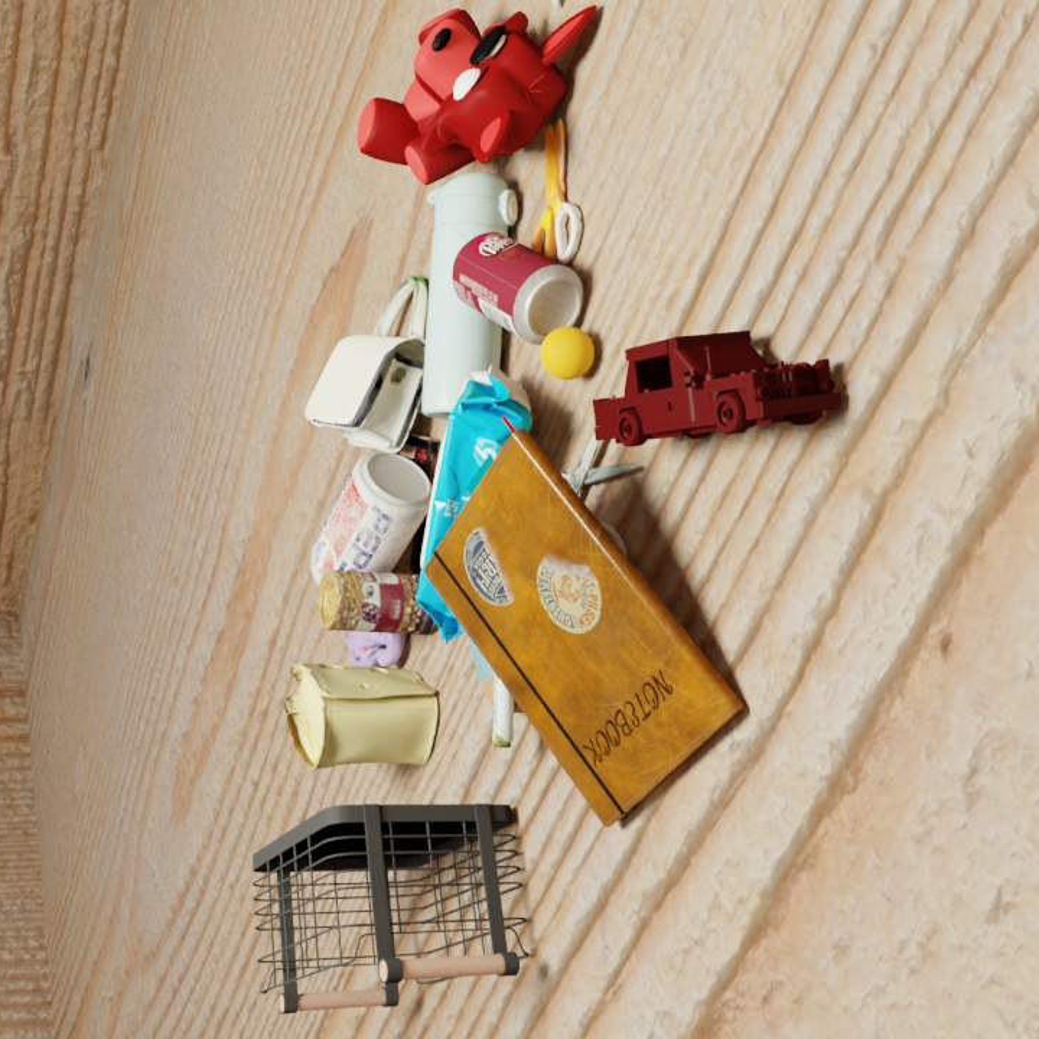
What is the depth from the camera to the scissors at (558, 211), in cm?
105.5
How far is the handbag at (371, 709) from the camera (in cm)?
122.4
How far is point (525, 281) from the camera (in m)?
1.012
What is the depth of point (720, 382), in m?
0.780
